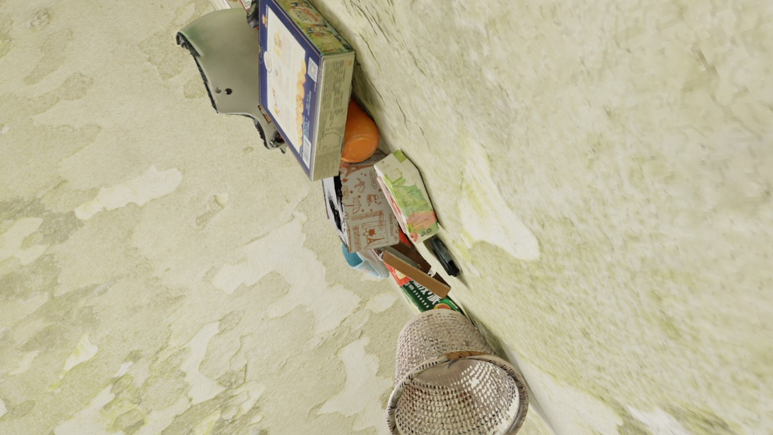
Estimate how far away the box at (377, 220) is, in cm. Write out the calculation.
Edge pixels: (374, 153), (445, 297)
Physical span ≈ 24.9 cm
Span in pixels = √((445 - 374)² + (297 - 153)²) = 161 px
Focal length ≈ 550 px
Distance = focal length × physical span / span in pixels = 550 × 24.9 / 161 = 85.1 cm
